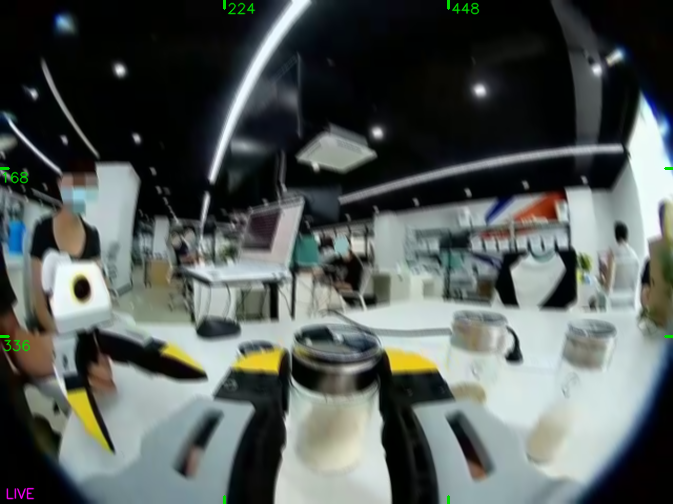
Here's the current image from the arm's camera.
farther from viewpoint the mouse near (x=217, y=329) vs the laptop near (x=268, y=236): the laptop
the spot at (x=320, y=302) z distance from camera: 7.4 ft
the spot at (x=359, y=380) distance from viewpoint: 0.3 ft
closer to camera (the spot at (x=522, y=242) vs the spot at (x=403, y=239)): the spot at (x=522, y=242)
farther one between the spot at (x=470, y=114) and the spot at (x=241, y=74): the spot at (x=470, y=114)
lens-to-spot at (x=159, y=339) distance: 1.0 ft
